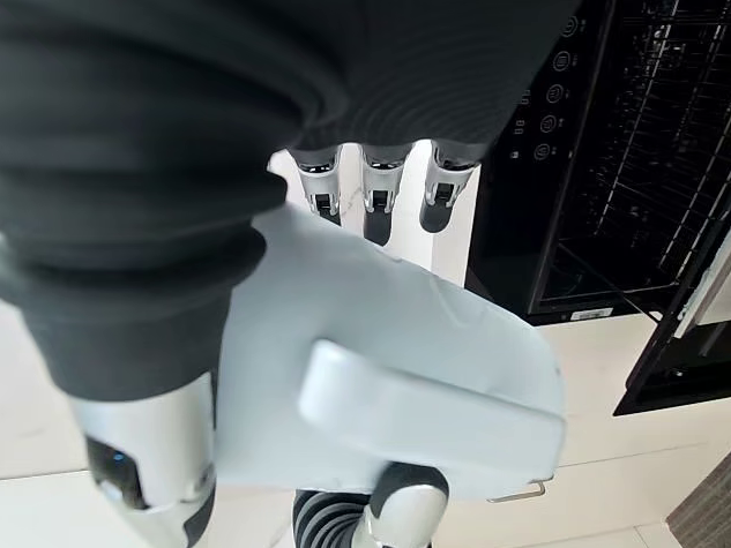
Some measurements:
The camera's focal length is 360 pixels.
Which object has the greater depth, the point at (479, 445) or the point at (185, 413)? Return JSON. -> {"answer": "point at (479, 445)"}
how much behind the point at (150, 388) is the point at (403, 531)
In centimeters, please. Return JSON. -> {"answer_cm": 5.1}
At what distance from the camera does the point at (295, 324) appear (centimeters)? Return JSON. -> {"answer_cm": 9.7}
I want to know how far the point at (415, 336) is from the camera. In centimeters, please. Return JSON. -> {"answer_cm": 11.0}
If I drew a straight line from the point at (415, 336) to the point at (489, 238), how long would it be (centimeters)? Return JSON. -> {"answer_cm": 38.8}
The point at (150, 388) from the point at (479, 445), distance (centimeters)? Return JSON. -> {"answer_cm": 9.6}
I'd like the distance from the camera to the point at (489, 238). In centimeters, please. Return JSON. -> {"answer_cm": 46.7}
